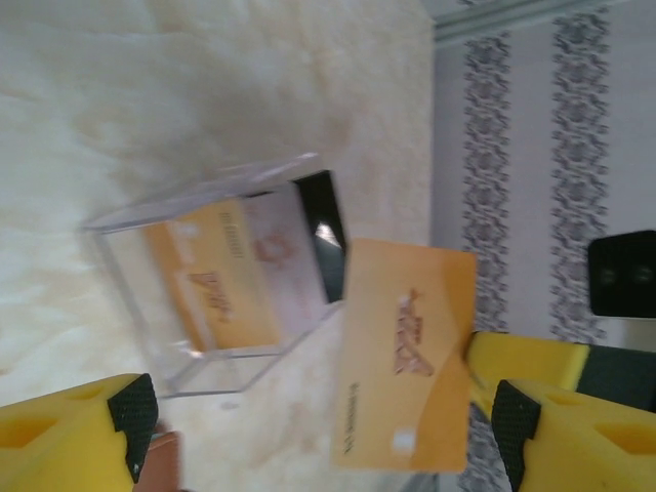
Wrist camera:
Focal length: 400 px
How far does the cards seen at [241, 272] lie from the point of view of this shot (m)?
0.209 meters
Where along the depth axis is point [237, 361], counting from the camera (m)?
0.277 meters
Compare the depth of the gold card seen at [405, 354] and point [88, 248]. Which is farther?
Point [88, 248]
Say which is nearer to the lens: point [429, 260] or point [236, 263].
Point [429, 260]
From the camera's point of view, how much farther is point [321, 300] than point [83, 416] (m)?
0.172 meters
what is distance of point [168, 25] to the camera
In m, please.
0.226 meters
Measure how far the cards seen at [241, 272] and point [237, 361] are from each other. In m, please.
0.096 meters
